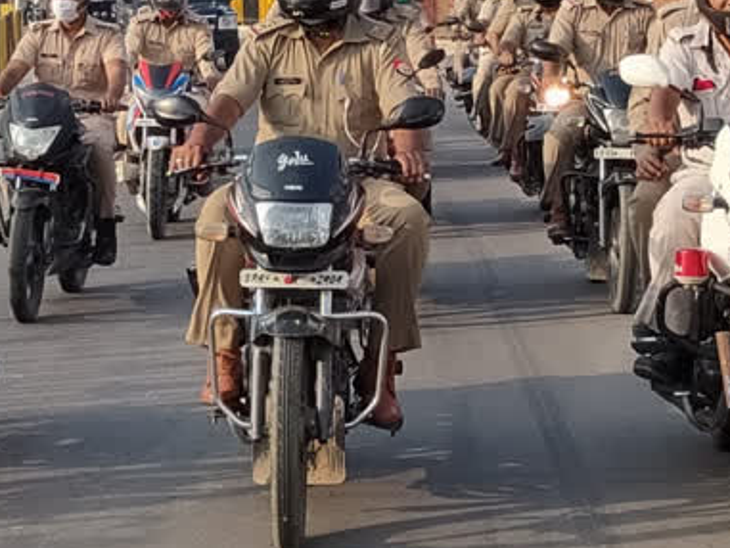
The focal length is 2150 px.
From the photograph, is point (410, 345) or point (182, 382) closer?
point (410, 345)

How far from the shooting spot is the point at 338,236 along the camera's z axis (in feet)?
20.4

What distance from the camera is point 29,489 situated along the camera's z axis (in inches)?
280

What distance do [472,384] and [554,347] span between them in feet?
3.61

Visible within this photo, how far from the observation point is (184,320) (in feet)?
36.5

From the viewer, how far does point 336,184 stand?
6236 mm

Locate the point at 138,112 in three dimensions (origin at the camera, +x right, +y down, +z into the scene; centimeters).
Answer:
(-154, -110, 1462)

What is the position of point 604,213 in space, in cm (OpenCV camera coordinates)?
(131, -33, 1177)

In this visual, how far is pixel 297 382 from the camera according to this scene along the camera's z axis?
5.99 m

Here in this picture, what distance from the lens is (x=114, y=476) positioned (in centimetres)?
732

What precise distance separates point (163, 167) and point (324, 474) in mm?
8158

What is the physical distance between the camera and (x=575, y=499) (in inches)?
273

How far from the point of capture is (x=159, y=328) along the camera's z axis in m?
10.9

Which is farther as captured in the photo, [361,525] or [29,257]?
[29,257]

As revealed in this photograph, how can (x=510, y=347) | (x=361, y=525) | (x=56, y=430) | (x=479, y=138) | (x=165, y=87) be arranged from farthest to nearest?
(x=479, y=138)
(x=165, y=87)
(x=510, y=347)
(x=56, y=430)
(x=361, y=525)

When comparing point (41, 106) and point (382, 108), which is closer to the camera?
point (382, 108)

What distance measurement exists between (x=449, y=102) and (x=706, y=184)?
2897cm

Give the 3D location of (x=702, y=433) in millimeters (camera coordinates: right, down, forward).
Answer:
(1237, 586, 7956)

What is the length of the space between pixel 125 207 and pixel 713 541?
1154 centimetres

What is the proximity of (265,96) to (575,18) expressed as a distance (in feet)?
19.6

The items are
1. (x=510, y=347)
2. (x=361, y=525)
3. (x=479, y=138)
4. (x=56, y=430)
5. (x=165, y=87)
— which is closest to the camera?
(x=361, y=525)

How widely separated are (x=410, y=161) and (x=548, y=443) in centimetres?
146

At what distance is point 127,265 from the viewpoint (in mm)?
13524
